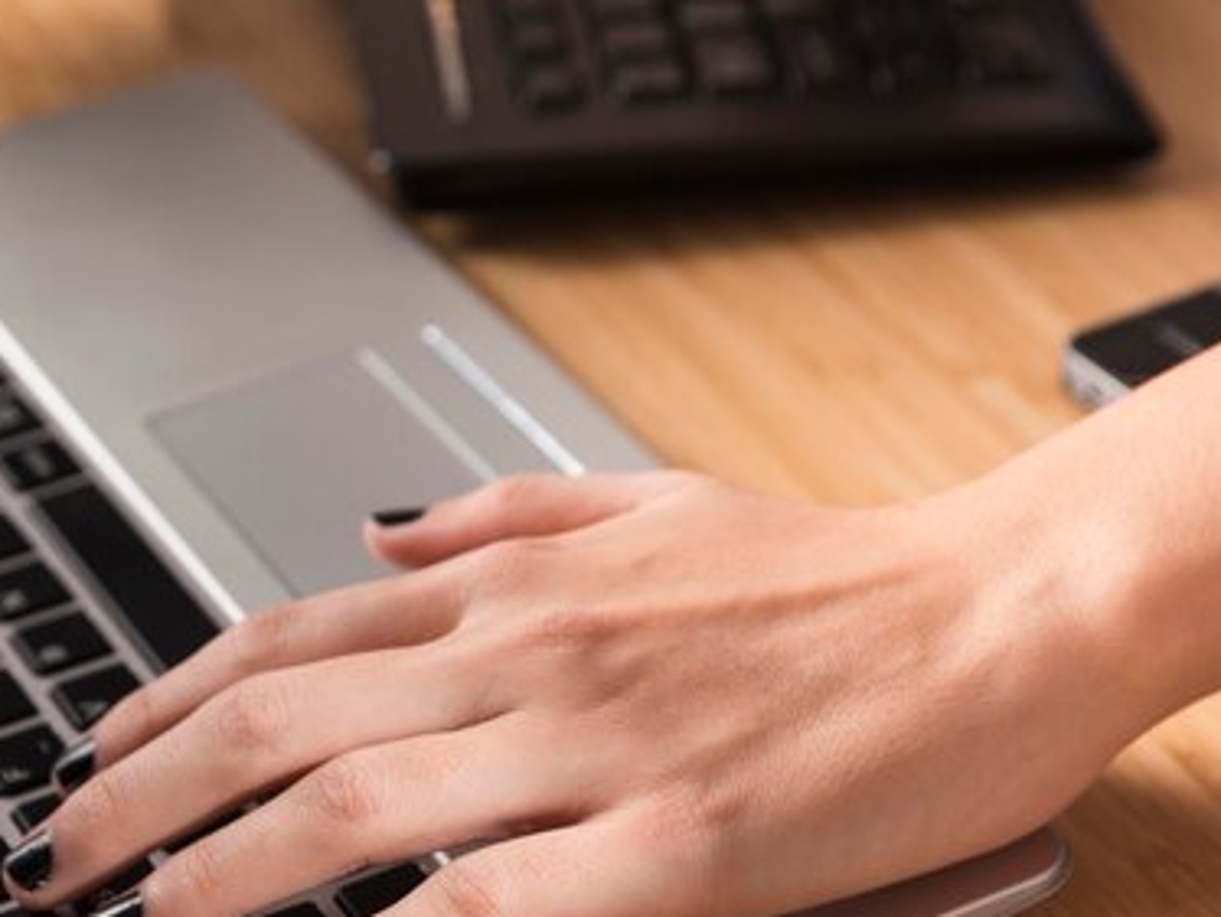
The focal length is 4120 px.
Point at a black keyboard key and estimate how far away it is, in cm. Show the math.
Location: (128, 572)
Edges: (57, 491), (194, 651)
Span in the image = √((194 − 57)² + (651 − 491)²) = 211 px
True span ≈ 4.6 cm
Depth = focal length × true span / span in the image = 4120 × 4.6 / 211 = 89.8 cm
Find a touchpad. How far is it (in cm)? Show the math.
Location: (318, 461)
Edges: (181, 465), (488, 461)
Span in the image = √((488 − 181)² + (465 − 461)²) = 307 px
True span ≈ 7.0 cm
Depth = focal length × true span / span in the image = 4120 × 7.0 / 307 = 93.9 cm
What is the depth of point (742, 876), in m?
0.80
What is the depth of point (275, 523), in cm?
92.3
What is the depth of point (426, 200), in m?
1.01
